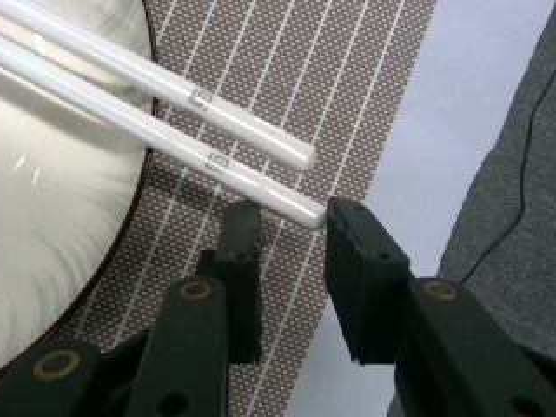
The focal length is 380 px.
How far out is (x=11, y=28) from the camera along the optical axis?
0.112 meters

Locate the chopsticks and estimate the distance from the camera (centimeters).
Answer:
[152, 131], 8.5 centimeters

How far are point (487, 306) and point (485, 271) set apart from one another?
0.257ft

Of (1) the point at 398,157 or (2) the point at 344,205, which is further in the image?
(1) the point at 398,157

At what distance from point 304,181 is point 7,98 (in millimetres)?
101

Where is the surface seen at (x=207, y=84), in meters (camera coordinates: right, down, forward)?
(-0.025, -0.044, 0.131)

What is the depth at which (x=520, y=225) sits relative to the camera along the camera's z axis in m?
0.887

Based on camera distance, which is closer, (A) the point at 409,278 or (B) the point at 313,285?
(A) the point at 409,278

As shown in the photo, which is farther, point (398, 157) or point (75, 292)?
point (398, 157)

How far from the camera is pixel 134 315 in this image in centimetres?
12.6

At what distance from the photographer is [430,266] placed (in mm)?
143

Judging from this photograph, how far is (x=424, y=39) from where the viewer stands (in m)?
0.145

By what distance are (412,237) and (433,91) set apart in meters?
0.056

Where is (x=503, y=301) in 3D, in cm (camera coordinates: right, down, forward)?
(50.9, 21.1, 87.6)

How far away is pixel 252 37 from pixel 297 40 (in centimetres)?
1.6

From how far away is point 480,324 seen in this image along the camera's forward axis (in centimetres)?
6.2

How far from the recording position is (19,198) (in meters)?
0.114

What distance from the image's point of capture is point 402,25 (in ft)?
0.470
